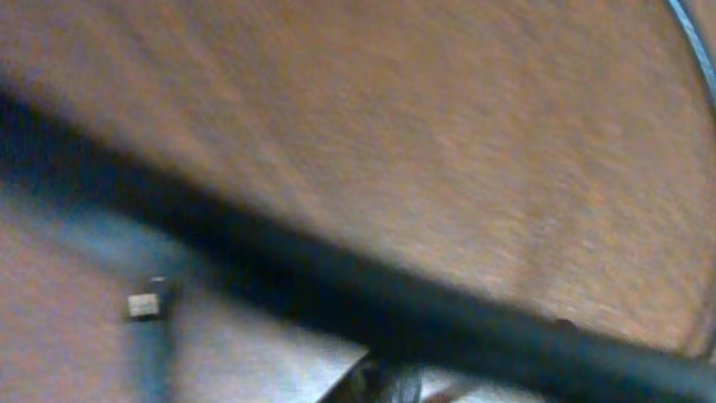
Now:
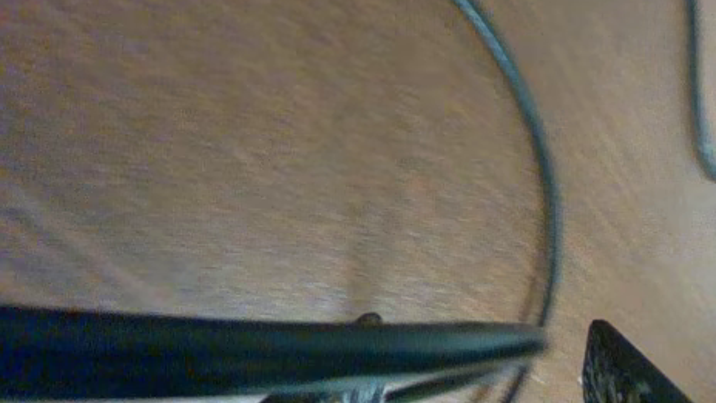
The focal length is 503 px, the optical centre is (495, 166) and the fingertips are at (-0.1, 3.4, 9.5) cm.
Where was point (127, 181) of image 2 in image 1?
[348, 149]
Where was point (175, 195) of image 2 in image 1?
[384, 169]
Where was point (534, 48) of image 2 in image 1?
out of view
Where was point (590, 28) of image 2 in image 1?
out of view
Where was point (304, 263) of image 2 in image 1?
[483, 255]
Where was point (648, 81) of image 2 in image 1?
out of view
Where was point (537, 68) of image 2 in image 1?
out of view
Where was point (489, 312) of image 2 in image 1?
[648, 340]
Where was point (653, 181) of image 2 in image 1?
out of view
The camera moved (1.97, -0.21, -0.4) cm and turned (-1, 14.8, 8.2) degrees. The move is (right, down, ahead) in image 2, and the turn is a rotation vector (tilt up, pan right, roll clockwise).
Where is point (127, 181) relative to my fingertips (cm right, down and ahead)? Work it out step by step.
Match in image 1: (348, 149)
Lens distortion: too large to triangulate
Depth ≈ 12.7 cm
Right of the camera = (x − centre x) × depth ÷ focal length = (127 − 495) × 12.7 ÷ 503 = -9.3 cm
Down from the camera = (y − centre y) × depth ÷ focal length = (181 − 166) × 12.7 ÷ 503 = 0.4 cm
Offset = (right, down, depth) − fingertips = (-9.3, 0.4, 12.7) − (-0.1, 3.4, 9.5) = (-9.2, -3.0, 3.2) cm
Would closing now pinch that exact spot? no
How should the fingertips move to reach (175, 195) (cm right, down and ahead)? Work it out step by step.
Match in image 1: (384, 169)
Lens distortion: small
With the camera's turn undone = (384, 169) rotated by (1, -14.8, -8.2) degrees = (238, 187)
Shift in x = 238 − 175 = 63 px
Pixels from centre = 238 − 495 = -257 px
Depth = (focal length × move right − pixels from centre × move ahead) ÷ shift = (503 × 1.97 − (-257) × (-0.4)) ÷ 63 = (990.91 − 102.8) ÷ 63 = 888.11 ÷ 63 = 14.1 cm
Right of the camera = (x − centre x) × depth ÷ focal length = (175 − 495) × 14.1 ÷ 503 = -9.0 cm
Down from the camera = (y − centre y) × depth ÷ focal length = (195 − 166) × 14.1 ÷ 503 = 0.8 cm
Offset = (right, down, depth) − fingertips = (-9.0, 0.8, 14.1) − (-0.1, 3.4, 9.5) = (-8.9, -2.6, 4.6) cm
Would closing now pinch that exact spot? no
